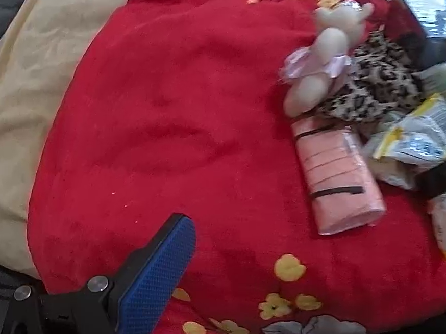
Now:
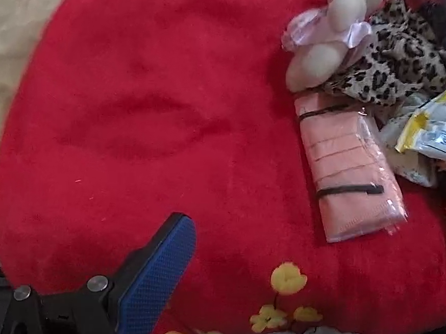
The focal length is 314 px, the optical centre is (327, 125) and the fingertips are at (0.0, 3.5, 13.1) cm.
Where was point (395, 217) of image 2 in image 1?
[375, 212]
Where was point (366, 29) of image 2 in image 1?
[345, 61]
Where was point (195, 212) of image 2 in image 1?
[209, 216]
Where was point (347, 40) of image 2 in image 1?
[329, 71]
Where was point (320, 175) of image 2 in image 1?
[313, 181]
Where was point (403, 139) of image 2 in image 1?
[380, 149]
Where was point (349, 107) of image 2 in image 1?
[336, 126]
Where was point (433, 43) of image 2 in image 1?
[407, 67]
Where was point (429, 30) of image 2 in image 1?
[405, 56]
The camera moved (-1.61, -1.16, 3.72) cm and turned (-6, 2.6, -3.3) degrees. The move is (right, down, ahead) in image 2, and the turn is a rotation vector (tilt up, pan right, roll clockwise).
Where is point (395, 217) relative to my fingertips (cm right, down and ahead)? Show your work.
Same point in image 1: (375, 212)
Lens distortion: small
With the camera's turn undone = (375, 212) rotated by (6, -2.6, 3.3) degrees = (356, 179)
Parallax in x = 356 - 395 = -39 px
Pixels from centre = 356 - 327 = 29 px
Depth = (focal length × move right - pixels from centre × move ahead) / parallax = (314 × (-1.61) - 29 × 3.72) / (-39) = (-505.54 - 107.88) / (-39) = -613.42 / (-39) = 15.7 cm
Right of the camera ≈ 3.6 cm
Down from the camera ≈ 4.8 cm
From the fingertips = (right, down, depth) - fingertips = (3.6, 4.8, 15.7) - (0.0, 3.5, 13.1) = (3.6, 1.3, 2.6) cm
Between the fingers? no
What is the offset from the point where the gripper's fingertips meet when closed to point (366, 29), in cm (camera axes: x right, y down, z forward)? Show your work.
Same point in image 1: (345, 61)
Lens distortion: small
With the camera's turn undone = (345, 61) rotated by (6, -2.6, 3.3) degrees = (336, 27)
Parallax in x = 336 - 366 = -30 px
Pixels from centre = 336 - 327 = 9 px
Depth = (focal length × move right - pixels from centre × move ahead) / parallax = (314 × (-1.61) - 9 × 3.72) / (-30) = (-505.54 - 33.48) / (-30) = -539.02 / (-30) = 18.0 cm
Right of the camera ≈ 2.3 cm
Down from the camera ≈ -5.7 cm
From the fingertips = (right, down, depth) - fingertips = (2.3, -5.7, 18.0) - (0.0, 3.5, 13.1) = (2.3, -9.2, 4.9) cm
Between the fingers? no
